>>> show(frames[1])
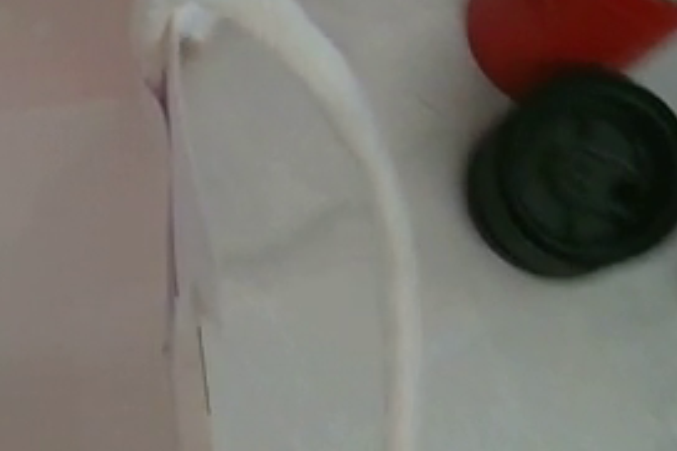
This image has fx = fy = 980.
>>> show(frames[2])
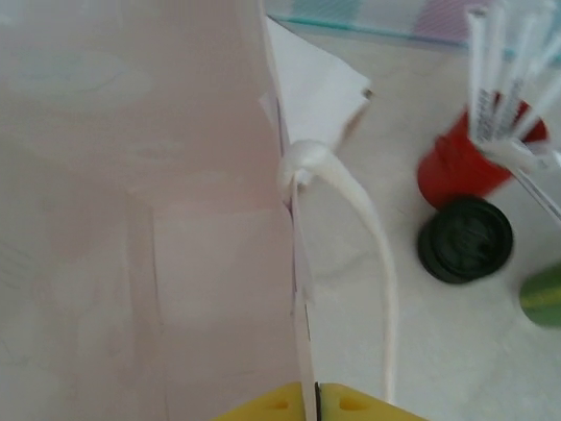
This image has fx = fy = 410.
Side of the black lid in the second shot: right.
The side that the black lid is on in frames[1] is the right.
